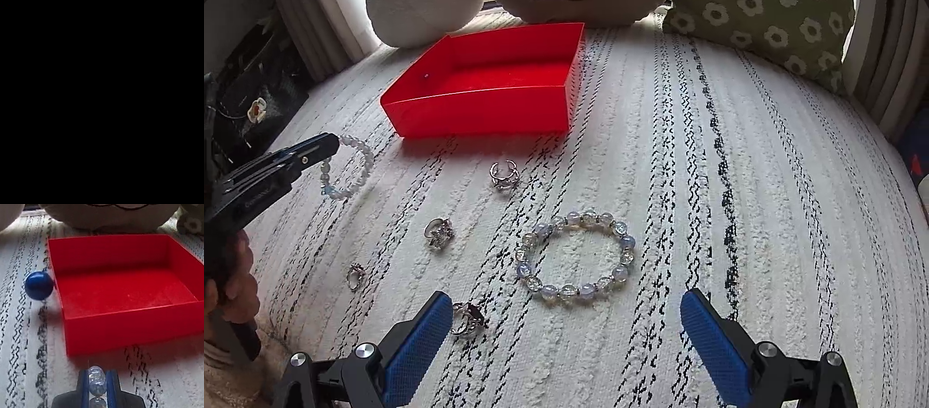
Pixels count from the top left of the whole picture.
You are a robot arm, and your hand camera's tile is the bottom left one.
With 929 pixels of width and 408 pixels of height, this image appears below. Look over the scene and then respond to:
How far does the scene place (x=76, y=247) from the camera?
1.106 feet

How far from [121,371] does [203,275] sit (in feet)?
0.577

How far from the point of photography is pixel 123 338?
0.747 ft

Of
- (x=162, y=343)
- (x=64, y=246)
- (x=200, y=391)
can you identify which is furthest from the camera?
(x=64, y=246)

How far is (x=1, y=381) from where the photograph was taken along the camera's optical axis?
0.198 m

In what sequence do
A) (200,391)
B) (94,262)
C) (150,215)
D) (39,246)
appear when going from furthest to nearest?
(150,215)
(39,246)
(94,262)
(200,391)

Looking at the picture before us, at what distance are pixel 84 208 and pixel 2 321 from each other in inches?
11.53

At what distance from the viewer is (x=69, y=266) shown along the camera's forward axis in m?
0.348

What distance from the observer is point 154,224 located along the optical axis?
1.623 feet

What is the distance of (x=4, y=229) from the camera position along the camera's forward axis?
457mm

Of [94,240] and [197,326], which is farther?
[94,240]

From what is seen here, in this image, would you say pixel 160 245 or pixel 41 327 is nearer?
pixel 41 327

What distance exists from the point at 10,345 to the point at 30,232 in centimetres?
32.7

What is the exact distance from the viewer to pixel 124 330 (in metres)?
0.220

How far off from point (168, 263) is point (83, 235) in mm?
195

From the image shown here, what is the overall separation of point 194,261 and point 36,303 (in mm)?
224

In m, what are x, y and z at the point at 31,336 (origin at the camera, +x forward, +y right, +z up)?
(0.246, -0.077, -0.033)

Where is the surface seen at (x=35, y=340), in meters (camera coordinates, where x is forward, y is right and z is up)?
(0.242, -0.072, -0.037)

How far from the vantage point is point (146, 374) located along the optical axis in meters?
0.216

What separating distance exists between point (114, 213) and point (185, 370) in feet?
1.136

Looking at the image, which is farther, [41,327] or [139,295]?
[139,295]

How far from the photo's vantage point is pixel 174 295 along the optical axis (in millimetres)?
317

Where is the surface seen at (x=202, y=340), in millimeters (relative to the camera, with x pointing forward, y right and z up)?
(257, 119, -39)
